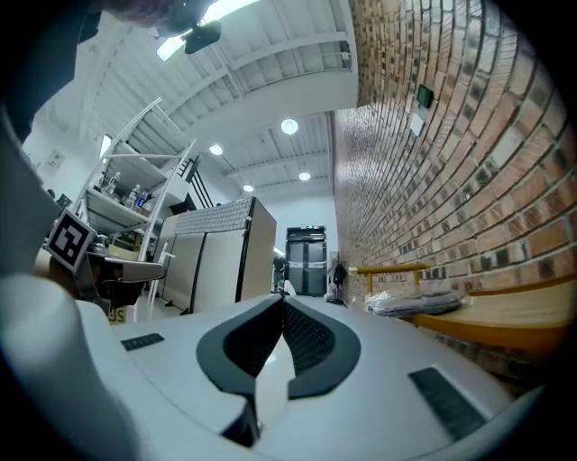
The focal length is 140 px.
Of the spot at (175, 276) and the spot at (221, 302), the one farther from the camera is the spot at (175, 276).
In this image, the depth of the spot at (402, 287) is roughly 0.69 metres.
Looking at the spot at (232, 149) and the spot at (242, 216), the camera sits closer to the spot at (242, 216).
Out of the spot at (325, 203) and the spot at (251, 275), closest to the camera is the spot at (251, 275).
